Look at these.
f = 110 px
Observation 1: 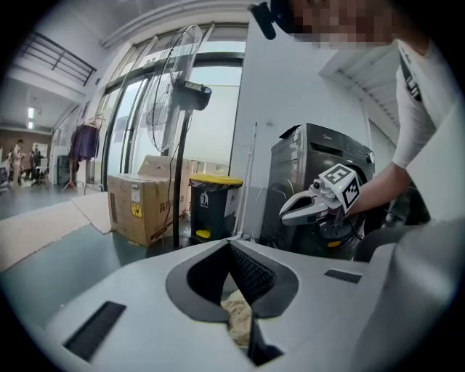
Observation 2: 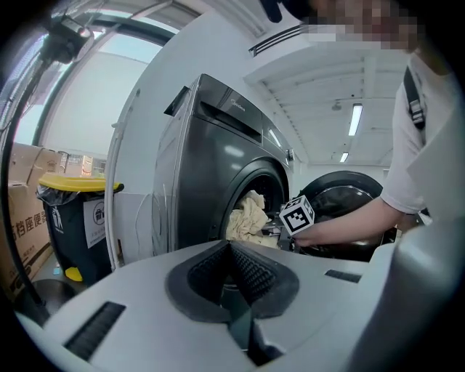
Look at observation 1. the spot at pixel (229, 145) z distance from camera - 136.6 centimetres
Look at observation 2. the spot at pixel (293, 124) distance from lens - 263.7 centimetres
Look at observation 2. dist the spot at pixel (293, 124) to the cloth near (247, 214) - 346.8 centimetres
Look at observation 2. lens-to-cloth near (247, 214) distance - 31.3 centimetres
